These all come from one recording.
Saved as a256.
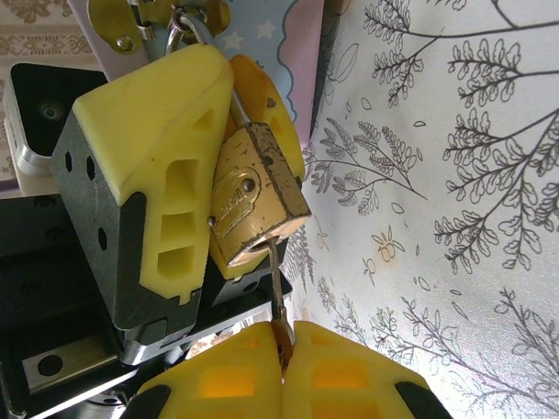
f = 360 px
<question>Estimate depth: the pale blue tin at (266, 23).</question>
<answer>Around 120 millimeters.</answer>
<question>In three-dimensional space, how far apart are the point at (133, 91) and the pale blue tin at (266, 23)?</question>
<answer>Around 59 millimeters.</answer>
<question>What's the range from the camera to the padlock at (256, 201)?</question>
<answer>Around 84 millimeters.</answer>
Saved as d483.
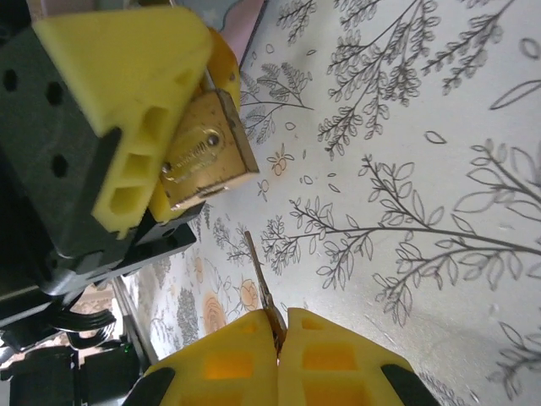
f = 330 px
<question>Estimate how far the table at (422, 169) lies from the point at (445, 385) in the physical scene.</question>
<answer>Around 53 millimeters.</answer>
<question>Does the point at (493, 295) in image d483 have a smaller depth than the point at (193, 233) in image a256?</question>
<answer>Yes.</answer>
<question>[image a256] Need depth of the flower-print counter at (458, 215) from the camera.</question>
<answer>Around 86 millimeters.</answer>
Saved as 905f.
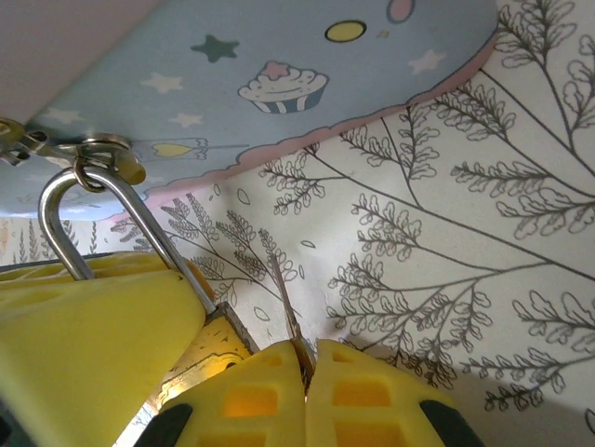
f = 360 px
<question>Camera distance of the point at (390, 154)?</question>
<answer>Around 88 millimeters.</answer>
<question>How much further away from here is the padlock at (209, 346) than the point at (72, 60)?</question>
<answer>Around 34 millimeters.</answer>
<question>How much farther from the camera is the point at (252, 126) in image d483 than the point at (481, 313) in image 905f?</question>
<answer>80 millimeters.</answer>
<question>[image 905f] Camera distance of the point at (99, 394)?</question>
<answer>Around 67 millimeters.</answer>
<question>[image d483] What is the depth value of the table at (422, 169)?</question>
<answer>Around 82 millimeters.</answer>
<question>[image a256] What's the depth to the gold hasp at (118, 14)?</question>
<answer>Around 102 millimeters.</answer>
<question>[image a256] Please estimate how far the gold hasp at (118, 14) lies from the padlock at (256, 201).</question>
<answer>Around 71 millimeters.</answer>
